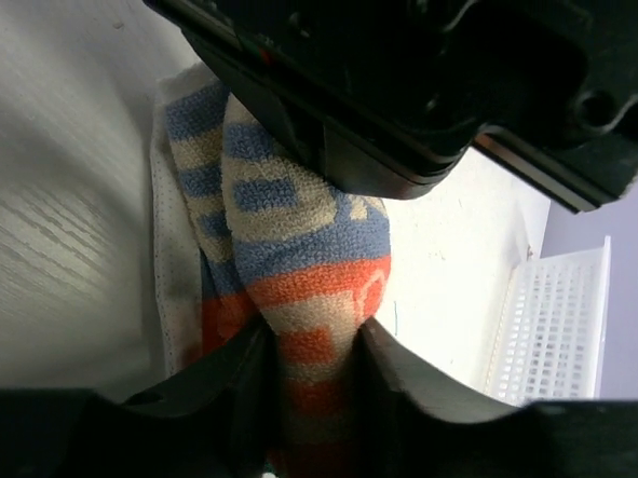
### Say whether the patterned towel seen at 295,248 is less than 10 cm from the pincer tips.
Yes.

